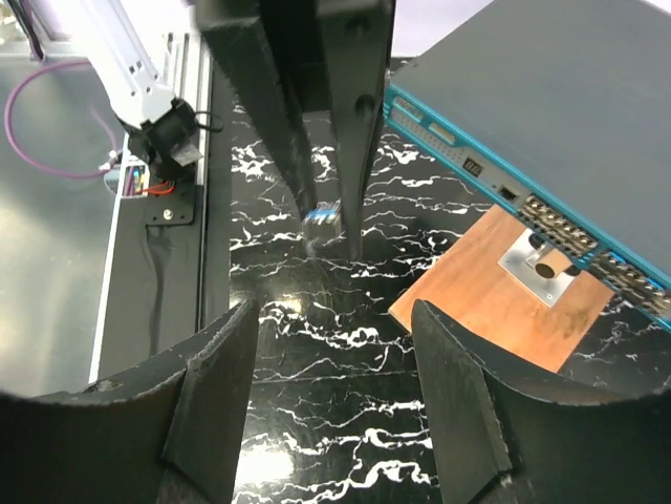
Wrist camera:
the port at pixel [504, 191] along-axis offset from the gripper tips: 17 cm.
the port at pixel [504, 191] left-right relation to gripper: Right.
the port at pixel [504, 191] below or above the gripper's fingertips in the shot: Above.
